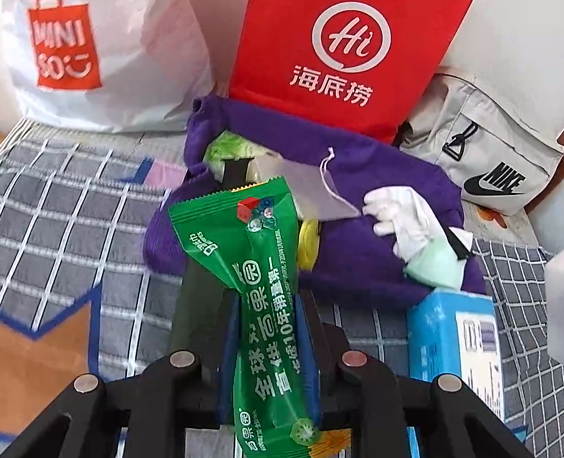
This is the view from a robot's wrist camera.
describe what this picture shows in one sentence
A black gripper holds up a packet over a bed-like surface with a patterned cover, with a purple cloth holding small items, a blue and white box and several bags behind it.

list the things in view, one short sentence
There's a gripper, a packet, a purple cloth with small items on it, a blue and white box, and some bags on a patterned cover.

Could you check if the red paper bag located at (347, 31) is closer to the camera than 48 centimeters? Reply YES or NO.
YES

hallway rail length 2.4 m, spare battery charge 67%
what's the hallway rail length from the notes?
2.4 m

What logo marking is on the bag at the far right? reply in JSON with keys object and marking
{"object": "bag at the far right", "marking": "black swoosh with the word NIKE"}

